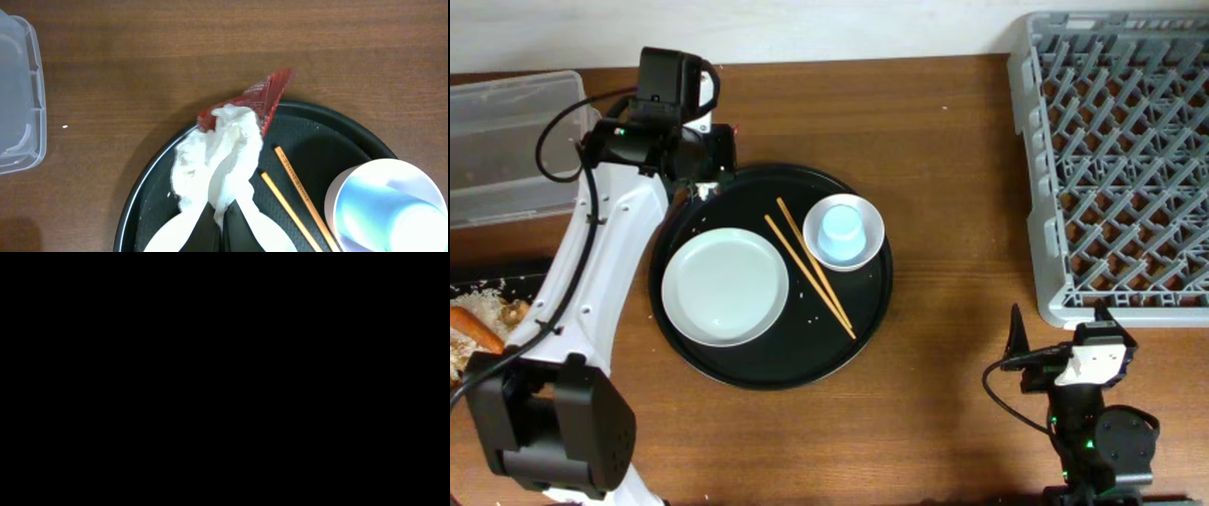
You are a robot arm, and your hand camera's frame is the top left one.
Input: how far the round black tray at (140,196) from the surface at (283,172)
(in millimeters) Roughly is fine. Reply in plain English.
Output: 173 millimeters
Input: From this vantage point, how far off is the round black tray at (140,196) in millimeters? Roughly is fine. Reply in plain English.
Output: 261 millimeters or so.
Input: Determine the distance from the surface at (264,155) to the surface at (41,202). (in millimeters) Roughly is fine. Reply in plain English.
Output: Somewhere around 273 millimeters.
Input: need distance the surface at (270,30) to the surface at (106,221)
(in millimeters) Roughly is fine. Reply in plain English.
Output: It's about 321 millimeters.
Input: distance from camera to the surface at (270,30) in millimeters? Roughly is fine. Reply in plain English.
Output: I'd estimate 309 millimeters.
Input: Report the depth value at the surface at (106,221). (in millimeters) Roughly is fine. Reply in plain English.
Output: Around 269 millimeters.
